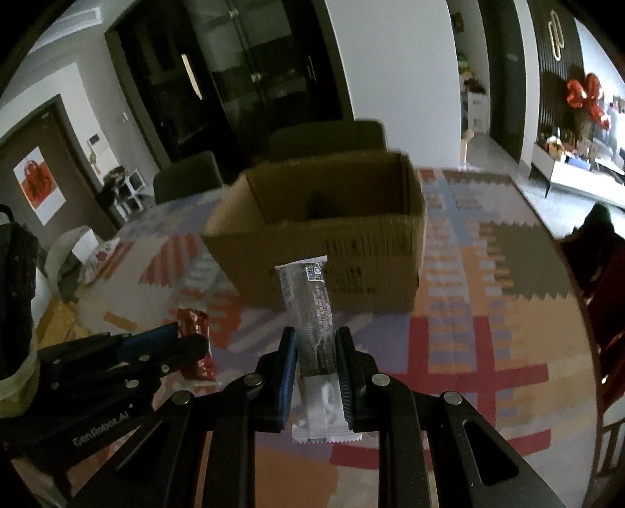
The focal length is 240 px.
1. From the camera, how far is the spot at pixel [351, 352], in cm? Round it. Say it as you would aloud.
Nine centimetres.
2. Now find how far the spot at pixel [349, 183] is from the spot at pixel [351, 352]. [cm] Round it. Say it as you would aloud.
Twenty-seven centimetres.
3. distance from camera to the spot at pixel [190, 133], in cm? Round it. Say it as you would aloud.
One hundred forty-seven centimetres.
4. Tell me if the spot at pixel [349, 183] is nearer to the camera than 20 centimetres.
No.
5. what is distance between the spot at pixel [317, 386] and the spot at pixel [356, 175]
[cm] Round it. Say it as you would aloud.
Twenty-eight centimetres.
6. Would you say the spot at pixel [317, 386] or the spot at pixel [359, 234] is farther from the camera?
The spot at pixel [359, 234].
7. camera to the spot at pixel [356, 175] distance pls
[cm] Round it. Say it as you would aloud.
Thirty-one centimetres.
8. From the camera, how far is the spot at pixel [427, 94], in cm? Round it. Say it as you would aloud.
Ninety centimetres.
